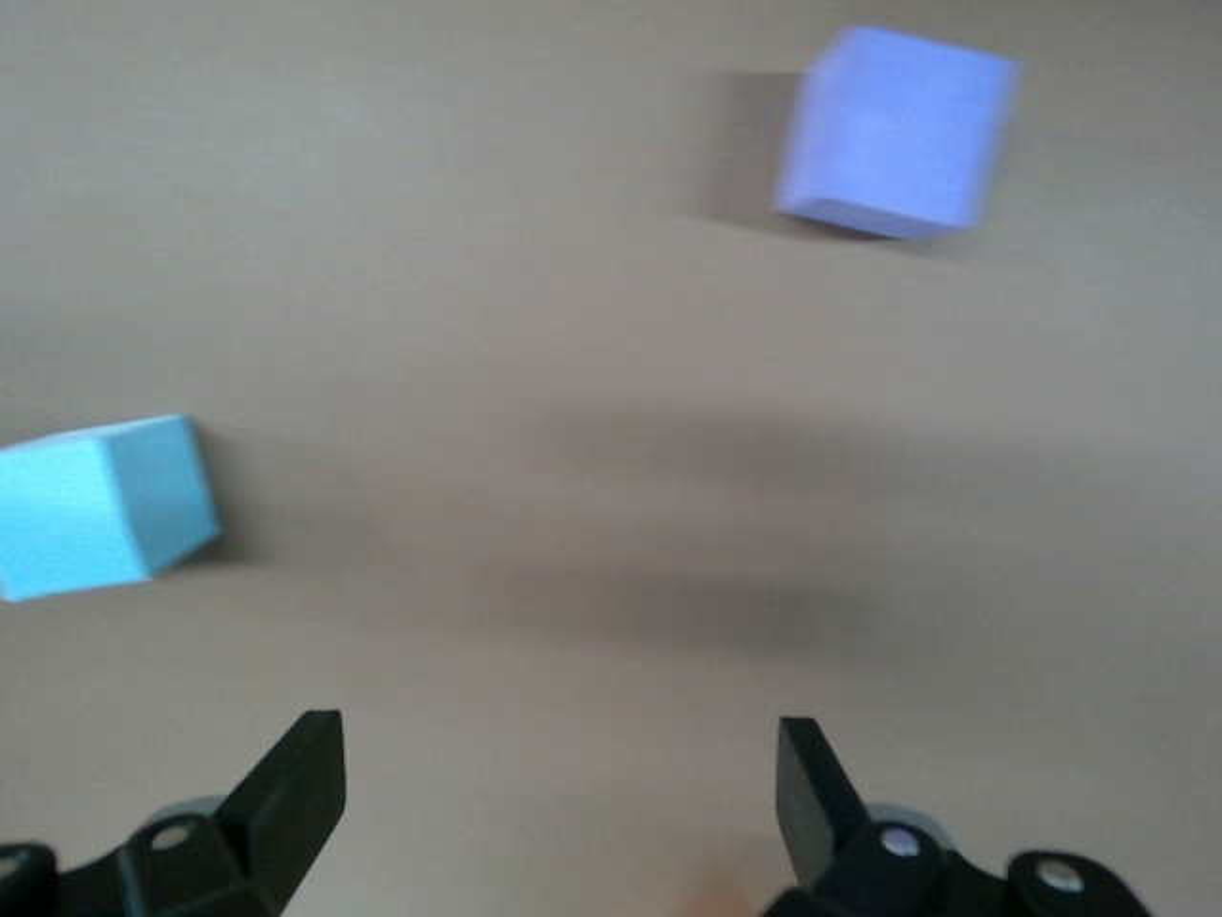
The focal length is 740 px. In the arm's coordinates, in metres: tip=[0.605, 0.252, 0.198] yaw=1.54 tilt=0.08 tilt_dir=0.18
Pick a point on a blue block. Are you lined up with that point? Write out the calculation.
Blue block: at (104, 505)
Where the gripper would land: (582, 502)
Error right in the image: about -0.192 m
Error up in the image: about 0.017 m
Image right, in the arm's axes = (cos(yaw), sin(yaw)) = (cos(1.54), sin(1.54)) = (0.031, 1.000)
Image up, in the arm's axes = (-sin(yaw), cos(yaw)) = (-1.000, 0.031)
Move = error right * image right + error up * image up = -0.192 * (0.031, 1.000) + 0.017 * (-1.000, 0.031) = (-0.023, -0.191) m
New position = tip + move = (0.605, 0.252) + (-0.023, -0.191) = (0.582, 0.061) m
Distance to move = sqrt((-0.023)^2 + (-0.191)^2) = 0.192 m
Lined up (within 0.02 m)? 0.192 >= 0.02, so no
